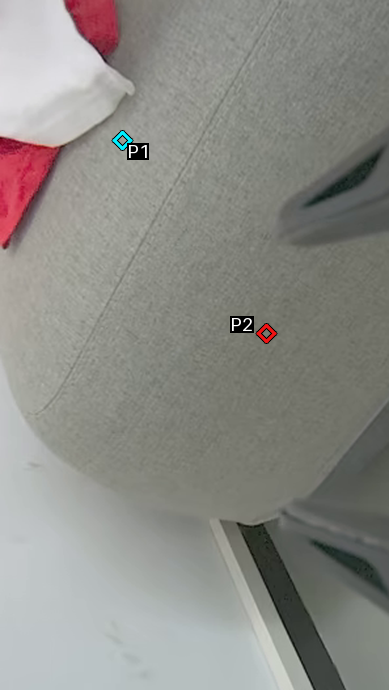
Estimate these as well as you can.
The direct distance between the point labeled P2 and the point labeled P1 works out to 14.4 cm.
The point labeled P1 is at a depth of 39.4 cm.
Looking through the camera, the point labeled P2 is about 40.0 cm away.
